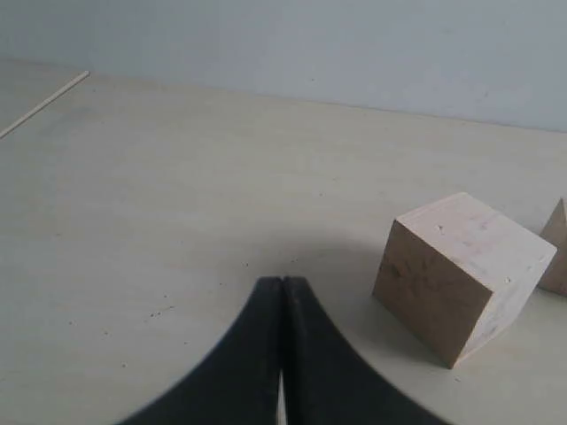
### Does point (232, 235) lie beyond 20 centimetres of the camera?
yes

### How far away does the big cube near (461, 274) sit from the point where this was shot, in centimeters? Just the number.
26.3

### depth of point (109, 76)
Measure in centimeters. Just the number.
68.9

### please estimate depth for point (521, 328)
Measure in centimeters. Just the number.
33.2

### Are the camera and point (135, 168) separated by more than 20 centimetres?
yes

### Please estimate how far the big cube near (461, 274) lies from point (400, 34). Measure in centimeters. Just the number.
42.6

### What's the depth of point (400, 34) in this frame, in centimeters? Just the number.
59.3

